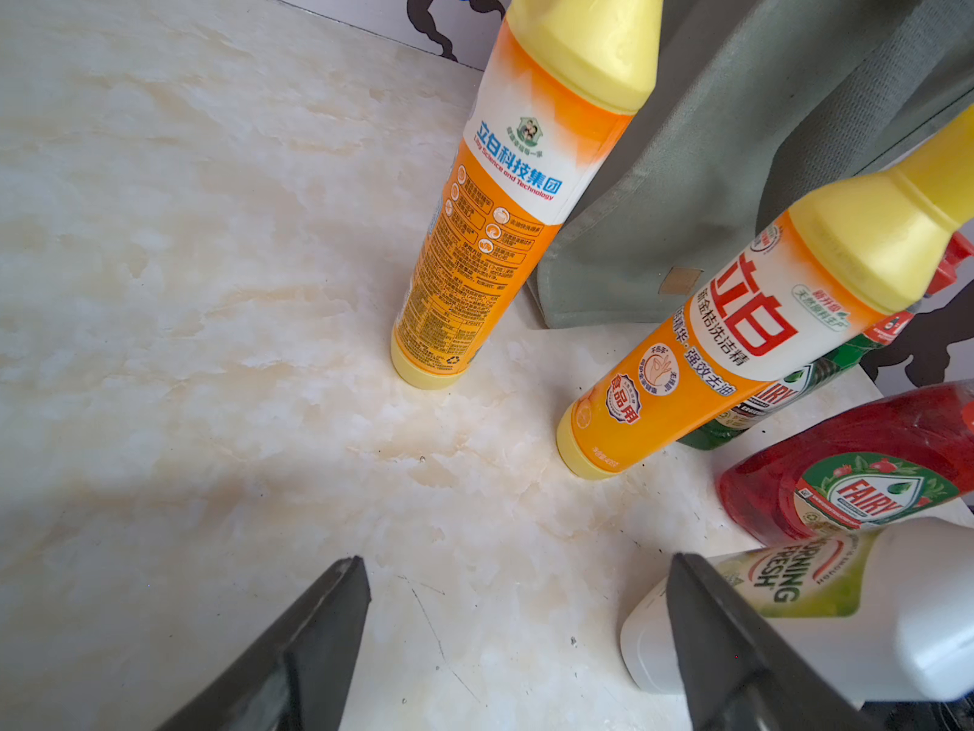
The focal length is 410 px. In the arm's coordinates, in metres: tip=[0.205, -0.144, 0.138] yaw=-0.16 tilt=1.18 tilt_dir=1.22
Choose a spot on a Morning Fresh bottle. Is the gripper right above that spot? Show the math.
Morning Fresh bottle: at (912, 608)
Going straight down, the gripper lands at: (398, 638)
Error right in the picture ≈ 0.136 m
Error up in the picture ≈ 0.001 m
Picture right, in the arm's axes = (cos(yaw), sin(yaw)) = (cos(-0.16), sin(-0.16)) = (0.987, -0.159)
Picture up, in the arm's axes = (-sin(yaw), cos(yaw)) = (0.159, 0.987)
Move = error right * picture right + error up * picture up = 0.136 * (0.987, -0.159) + 0.001 * (0.159, 0.987) = (0.134, -0.021) m
New position = tip + move = (0.205, -0.144) + (0.134, -0.021) = (0.339, -0.165) m
Length of the move = sqrt(0.134^2 + (-0.021)^2) = 0.136 m
Lined up (within 0.02 m)? 0.136 >= 0.02, so no
